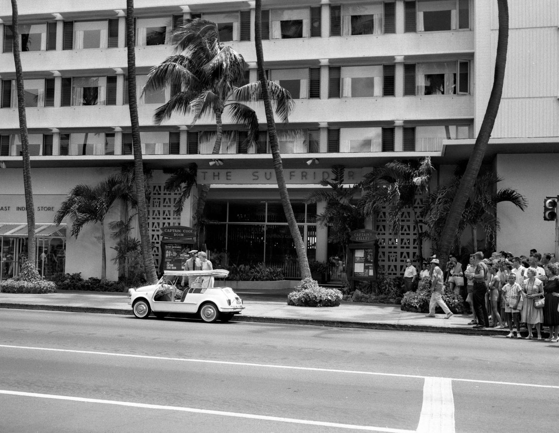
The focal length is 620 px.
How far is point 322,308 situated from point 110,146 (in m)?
15.8

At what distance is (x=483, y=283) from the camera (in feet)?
49.5

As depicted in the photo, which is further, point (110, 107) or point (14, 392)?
point (110, 107)

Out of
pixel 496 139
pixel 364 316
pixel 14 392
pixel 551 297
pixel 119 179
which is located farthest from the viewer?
pixel 119 179

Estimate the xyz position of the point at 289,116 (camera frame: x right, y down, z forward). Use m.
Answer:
(0.46, -4.54, 28.19)

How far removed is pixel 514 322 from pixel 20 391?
36.8 feet

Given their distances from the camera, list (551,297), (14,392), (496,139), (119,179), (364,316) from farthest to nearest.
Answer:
1. (119,179)
2. (496,139)
3. (364,316)
4. (551,297)
5. (14,392)

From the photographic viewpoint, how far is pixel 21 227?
93.5ft

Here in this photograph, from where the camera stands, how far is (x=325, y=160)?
2498cm

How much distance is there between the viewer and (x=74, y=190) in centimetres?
2672

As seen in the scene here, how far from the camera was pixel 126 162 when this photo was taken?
26.9m

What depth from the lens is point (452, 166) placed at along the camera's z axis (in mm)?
24953

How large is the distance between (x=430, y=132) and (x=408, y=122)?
1.06 metres

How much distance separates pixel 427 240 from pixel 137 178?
11.4 meters

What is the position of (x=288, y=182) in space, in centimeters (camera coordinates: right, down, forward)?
(37, -148, 2670)

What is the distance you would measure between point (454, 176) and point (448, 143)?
2.89m

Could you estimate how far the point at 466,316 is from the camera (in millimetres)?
17875

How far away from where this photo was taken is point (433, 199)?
2209 centimetres

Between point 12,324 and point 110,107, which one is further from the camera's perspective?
point 110,107

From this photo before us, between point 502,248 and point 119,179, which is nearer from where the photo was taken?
point 502,248

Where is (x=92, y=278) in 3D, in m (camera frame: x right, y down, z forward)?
(-8.17, 2.70, 26.92)

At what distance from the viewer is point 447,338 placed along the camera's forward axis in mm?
13844

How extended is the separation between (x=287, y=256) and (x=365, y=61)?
1021 centimetres
